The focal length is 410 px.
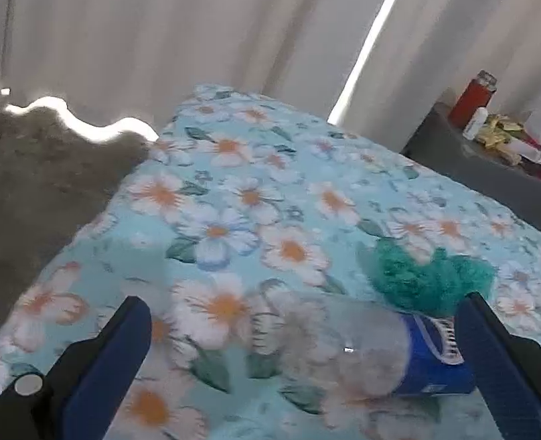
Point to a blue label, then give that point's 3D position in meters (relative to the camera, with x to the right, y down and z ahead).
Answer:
(434, 360), at (0.108, 0.096, 0.250)

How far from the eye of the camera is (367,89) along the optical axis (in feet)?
3.876

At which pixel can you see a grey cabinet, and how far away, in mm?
(490,167), 1085 mm

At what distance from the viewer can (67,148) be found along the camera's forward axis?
109.9 cm

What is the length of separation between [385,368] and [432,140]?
1087 mm

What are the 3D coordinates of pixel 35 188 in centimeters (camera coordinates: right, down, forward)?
(-61.4, -7.2, 94.7)

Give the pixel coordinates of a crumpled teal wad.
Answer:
[423, 277]

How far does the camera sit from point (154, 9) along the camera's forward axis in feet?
3.474

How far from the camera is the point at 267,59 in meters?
1.173

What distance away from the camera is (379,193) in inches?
18.46

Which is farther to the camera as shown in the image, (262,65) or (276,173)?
(262,65)

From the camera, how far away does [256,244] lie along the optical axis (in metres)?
0.329

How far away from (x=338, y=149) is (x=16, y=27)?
3.808ft

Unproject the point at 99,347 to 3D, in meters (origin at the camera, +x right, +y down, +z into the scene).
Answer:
(-0.040, 0.030, 0.086)

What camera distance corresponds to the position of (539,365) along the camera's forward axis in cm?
7.3

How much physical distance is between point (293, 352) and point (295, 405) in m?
0.039

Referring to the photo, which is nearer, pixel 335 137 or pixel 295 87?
pixel 335 137

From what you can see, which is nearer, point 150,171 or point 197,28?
point 150,171

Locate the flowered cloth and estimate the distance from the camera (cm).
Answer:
(236, 234), 33.1 cm

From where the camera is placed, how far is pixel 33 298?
23.0cm

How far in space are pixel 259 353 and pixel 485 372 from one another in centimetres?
18.5
